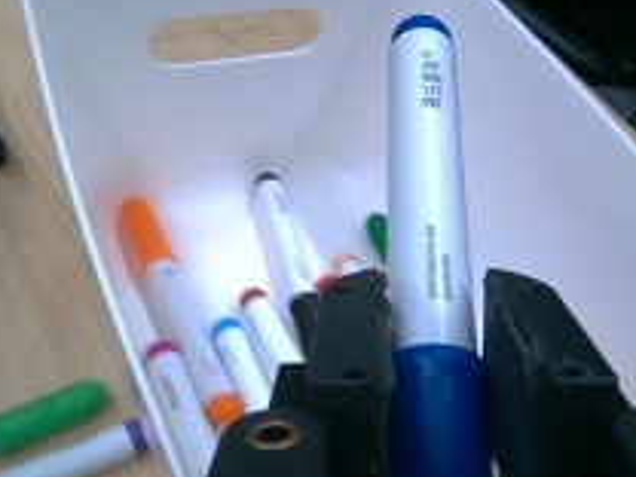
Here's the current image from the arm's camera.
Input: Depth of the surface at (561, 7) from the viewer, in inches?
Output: 64.5 inches
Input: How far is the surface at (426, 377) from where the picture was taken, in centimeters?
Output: 9.5 centimeters
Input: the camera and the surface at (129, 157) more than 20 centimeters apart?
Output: yep
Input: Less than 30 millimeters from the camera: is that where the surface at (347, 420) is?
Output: nope
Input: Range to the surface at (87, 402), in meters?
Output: 0.287 meters
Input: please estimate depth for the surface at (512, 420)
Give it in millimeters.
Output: 84 millimeters
